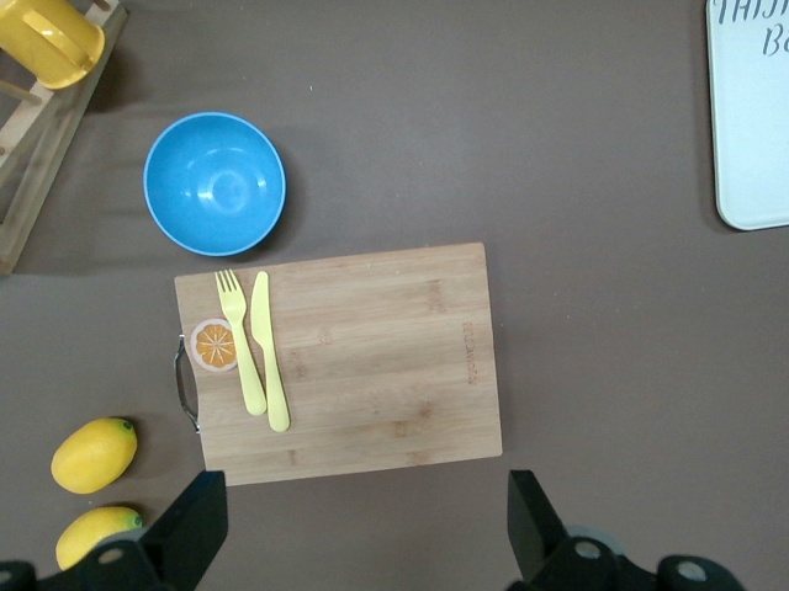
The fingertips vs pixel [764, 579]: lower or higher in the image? Higher
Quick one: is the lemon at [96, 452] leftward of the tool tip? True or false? True
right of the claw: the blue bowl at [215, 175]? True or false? False
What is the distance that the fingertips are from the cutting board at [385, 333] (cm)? ~34.6 centimetres
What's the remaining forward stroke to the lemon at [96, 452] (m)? ~0.306 metres
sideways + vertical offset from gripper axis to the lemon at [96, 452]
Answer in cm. Left 29.6 centimetres; down 11.9 centimetres
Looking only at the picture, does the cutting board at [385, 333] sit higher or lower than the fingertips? Higher
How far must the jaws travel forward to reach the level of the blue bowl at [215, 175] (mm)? ~337 millimetres
